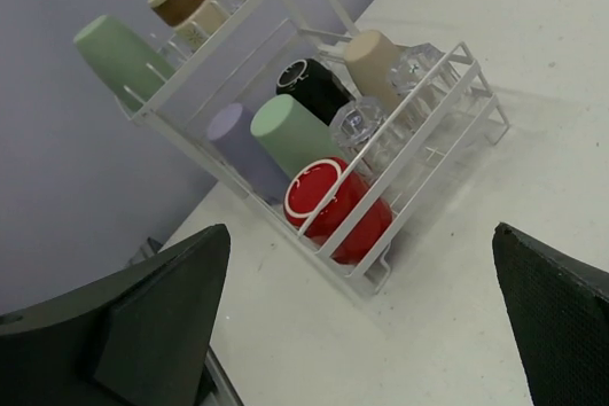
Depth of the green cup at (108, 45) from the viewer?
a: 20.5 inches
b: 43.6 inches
a
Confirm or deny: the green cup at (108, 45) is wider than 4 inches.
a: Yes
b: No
b
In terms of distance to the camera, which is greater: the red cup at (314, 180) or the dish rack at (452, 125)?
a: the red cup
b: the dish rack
b
